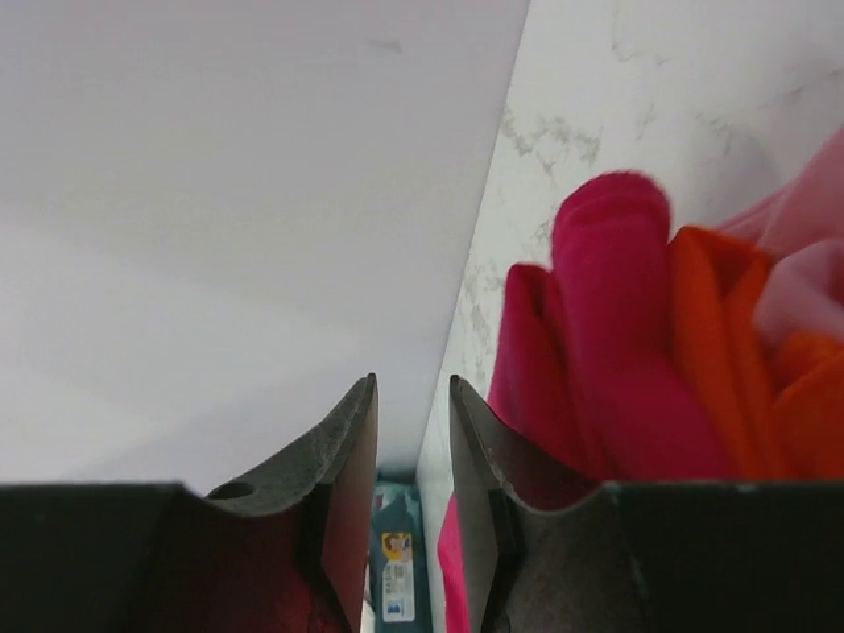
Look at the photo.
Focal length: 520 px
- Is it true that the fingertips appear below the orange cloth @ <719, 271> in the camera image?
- Yes
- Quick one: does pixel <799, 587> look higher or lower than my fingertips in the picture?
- Lower
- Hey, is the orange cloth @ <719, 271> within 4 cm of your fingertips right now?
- No
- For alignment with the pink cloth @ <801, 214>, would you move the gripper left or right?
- Right!
